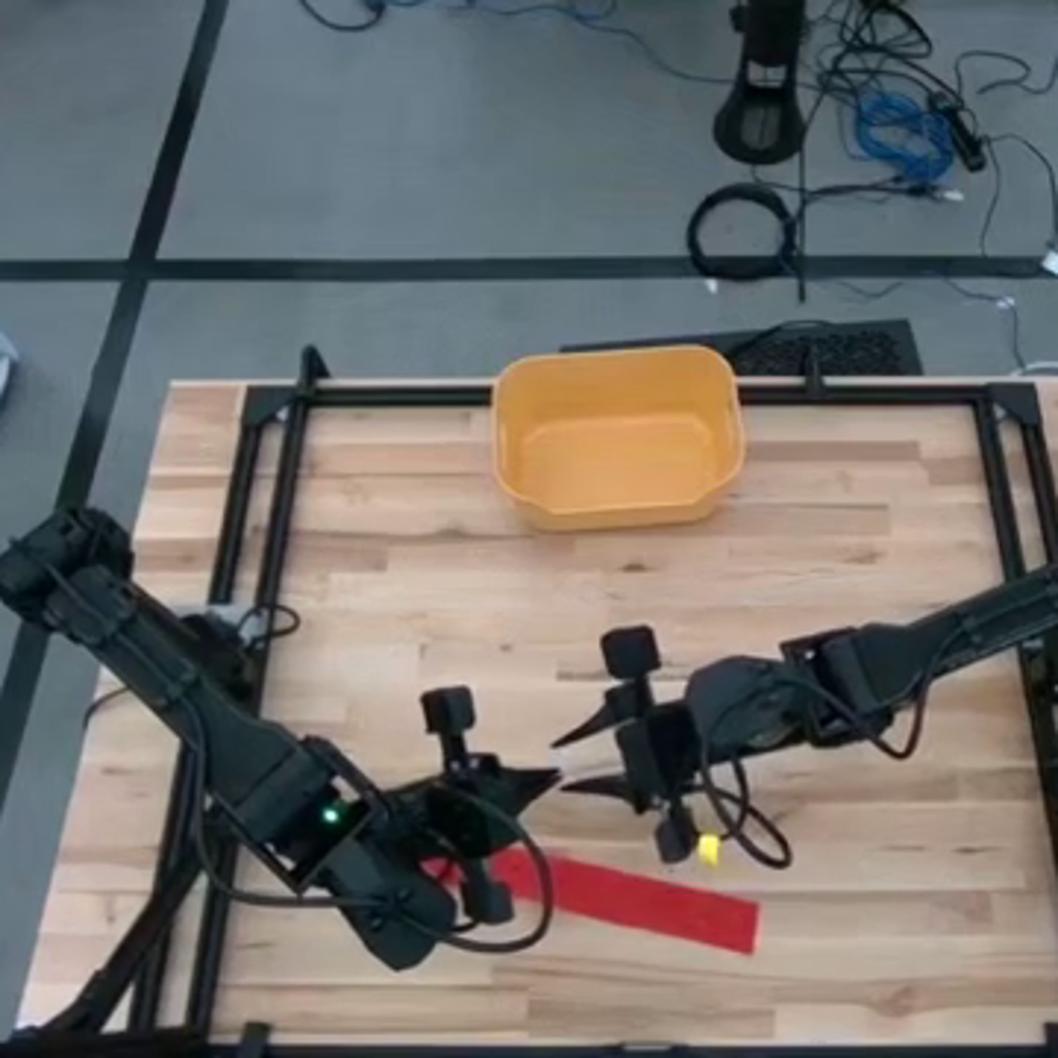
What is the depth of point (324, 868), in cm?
61.2
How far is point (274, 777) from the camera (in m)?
0.61
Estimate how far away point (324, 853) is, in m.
0.61
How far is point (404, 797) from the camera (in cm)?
67.6
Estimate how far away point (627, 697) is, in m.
0.74
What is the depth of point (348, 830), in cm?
62.1
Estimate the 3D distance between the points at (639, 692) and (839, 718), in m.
0.16
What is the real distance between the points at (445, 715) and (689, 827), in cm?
20.9
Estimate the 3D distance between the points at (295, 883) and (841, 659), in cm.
40.7
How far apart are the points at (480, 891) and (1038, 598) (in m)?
0.46
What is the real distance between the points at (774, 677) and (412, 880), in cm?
26.8
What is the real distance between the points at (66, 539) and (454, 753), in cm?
32.2
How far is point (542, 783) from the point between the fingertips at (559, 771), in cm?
2.5
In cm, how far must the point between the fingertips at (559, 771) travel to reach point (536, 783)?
2.8
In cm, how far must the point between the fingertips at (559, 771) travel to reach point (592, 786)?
3.8
